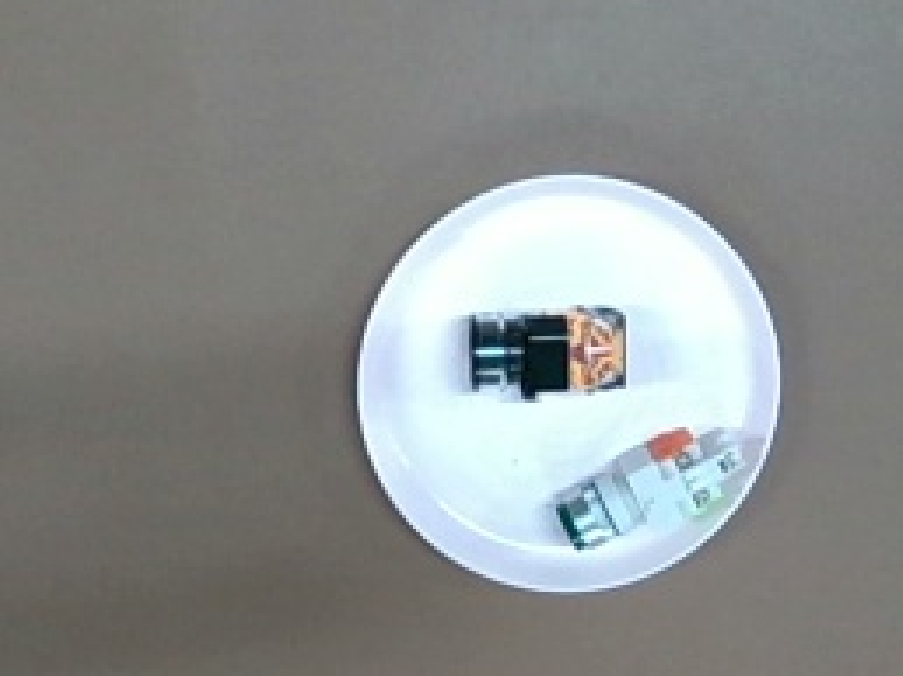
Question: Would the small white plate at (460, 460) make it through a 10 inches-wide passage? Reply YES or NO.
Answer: YES

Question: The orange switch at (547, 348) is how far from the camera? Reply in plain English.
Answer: Looks like 22.9 inches.

